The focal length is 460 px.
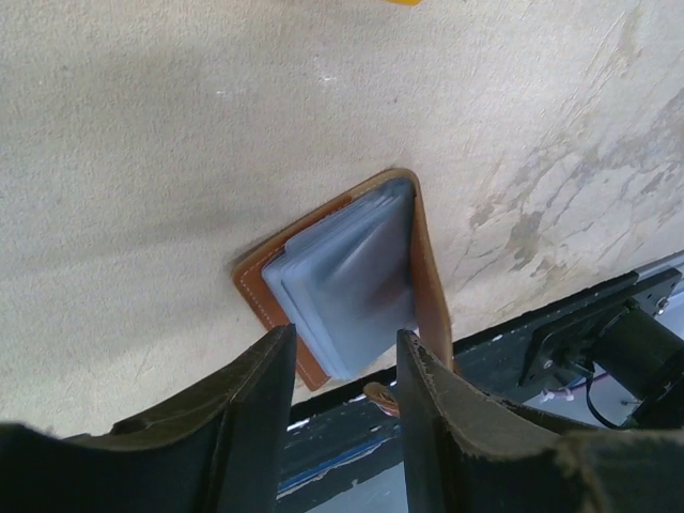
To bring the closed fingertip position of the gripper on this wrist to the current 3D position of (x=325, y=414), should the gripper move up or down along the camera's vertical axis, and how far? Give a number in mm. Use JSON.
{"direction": "down", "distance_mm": 70}

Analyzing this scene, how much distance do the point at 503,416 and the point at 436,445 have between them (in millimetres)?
16

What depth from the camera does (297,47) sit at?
0.144 meters

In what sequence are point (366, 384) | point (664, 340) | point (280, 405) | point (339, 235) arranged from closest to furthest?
point (280, 405) < point (339, 235) < point (366, 384) < point (664, 340)

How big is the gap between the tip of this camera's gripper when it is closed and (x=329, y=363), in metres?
0.075

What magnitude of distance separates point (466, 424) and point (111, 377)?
0.162 metres

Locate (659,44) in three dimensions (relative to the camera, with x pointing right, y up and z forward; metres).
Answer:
(0.165, 0.110, 0.227)

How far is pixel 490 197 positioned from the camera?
0.234m

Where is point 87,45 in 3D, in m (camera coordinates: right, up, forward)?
(-0.064, 0.053, 0.120)

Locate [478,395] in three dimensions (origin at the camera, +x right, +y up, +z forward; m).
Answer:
(0.027, -0.027, 0.088)

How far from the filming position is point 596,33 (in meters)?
0.202

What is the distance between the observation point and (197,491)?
6.2cm

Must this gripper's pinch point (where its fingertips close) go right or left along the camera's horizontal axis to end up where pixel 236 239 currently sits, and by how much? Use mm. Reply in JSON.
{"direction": "left", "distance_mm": 41}

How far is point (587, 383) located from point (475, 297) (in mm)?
224

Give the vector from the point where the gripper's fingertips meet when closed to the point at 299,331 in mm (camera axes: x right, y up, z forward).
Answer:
(-19, -7, 55)

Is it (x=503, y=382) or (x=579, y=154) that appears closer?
(x=579, y=154)

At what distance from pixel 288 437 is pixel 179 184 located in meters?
0.176

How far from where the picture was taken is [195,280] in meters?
0.179

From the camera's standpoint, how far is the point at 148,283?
170 millimetres

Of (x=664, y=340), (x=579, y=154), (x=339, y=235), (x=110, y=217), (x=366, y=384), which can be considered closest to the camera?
(x=110, y=217)

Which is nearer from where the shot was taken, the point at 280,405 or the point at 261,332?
the point at 280,405

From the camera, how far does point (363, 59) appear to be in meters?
0.157

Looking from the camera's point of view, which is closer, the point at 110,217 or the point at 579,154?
the point at 110,217

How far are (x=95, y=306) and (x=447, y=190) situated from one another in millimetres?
153

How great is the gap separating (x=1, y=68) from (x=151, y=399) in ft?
0.461

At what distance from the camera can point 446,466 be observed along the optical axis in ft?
0.197

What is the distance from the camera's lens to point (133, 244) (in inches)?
6.21
